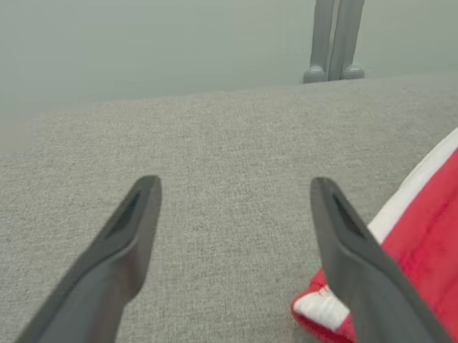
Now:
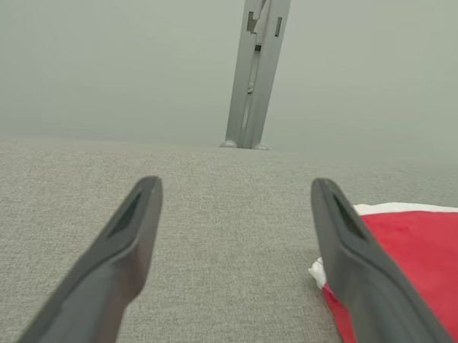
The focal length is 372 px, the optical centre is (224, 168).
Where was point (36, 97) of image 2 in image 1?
[91, 51]
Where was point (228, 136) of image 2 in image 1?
[313, 61]
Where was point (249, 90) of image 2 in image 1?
[336, 1]
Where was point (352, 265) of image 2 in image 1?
on the gripper
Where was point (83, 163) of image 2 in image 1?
[177, 134]
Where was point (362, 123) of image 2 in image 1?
out of view
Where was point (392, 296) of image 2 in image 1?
on the gripper
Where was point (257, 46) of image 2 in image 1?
out of view
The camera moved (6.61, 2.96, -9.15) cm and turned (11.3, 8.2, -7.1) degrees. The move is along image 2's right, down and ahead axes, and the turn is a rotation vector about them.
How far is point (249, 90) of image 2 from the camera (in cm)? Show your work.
Same point in image 1: (336, 1)
Lens distortion: small
Corrected for the turn = (336, 1) rotated by (-11.3, -8.2, 7.1) degrees = (289, 97)
Disparity in x = 289 - 249 = 40 px
Pixels from centre = 289 - 224 = 65 px
Depth = (focal length · move right - pixels from centre · move ahead) / disparity = (372 · 6.61 - 65 · (-9.15)) / 40 = (2458.92 - (-594.75)) / 40 = 3053.67 / 40 = 76.3 cm
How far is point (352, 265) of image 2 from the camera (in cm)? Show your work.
Same point in image 1: it moves with the camera, so can't triangulate
Depth by eye ≈ 8.0 cm
